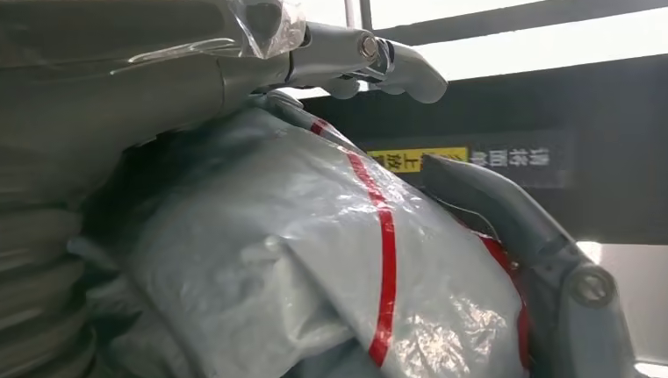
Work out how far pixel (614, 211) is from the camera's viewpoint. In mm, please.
Roughly 277 mm from the viewpoint.
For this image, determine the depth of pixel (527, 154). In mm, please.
About 289 mm.
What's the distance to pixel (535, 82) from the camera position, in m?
The depth is 0.28 m.
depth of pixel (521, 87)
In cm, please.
Estimated at 28 cm.
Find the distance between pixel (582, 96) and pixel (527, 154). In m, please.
About 0.05 m apart.
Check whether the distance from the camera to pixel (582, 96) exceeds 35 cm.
No.
